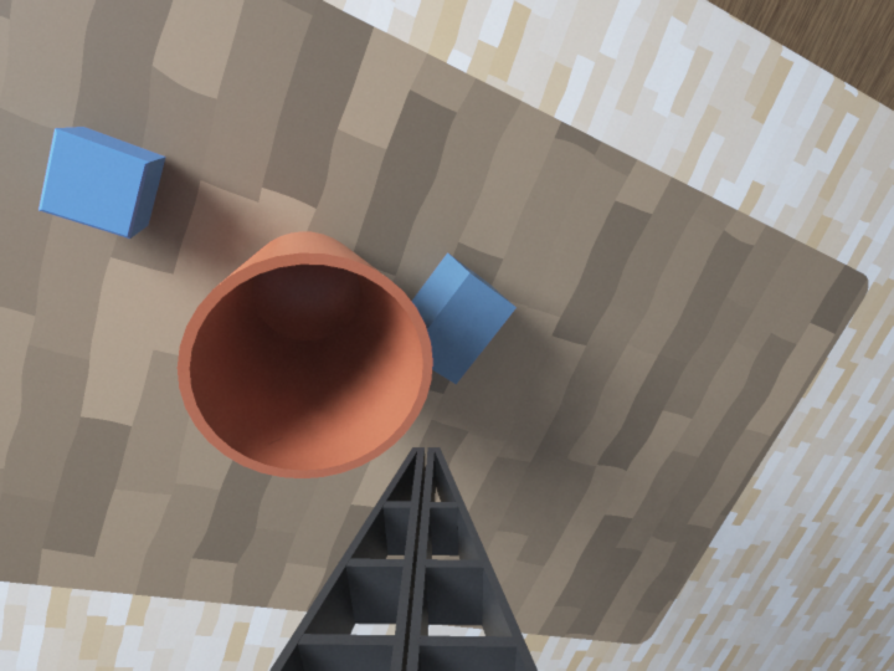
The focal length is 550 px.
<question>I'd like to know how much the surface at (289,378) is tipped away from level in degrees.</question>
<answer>83 deg</answer>
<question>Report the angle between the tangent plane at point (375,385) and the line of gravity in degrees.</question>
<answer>8 deg</answer>
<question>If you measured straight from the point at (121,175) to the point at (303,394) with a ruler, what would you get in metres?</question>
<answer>0.093m</answer>
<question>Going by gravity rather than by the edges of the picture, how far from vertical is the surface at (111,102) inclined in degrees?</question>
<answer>90 deg</answer>
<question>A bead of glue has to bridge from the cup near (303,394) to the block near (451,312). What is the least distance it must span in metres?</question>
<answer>0.012m</answer>
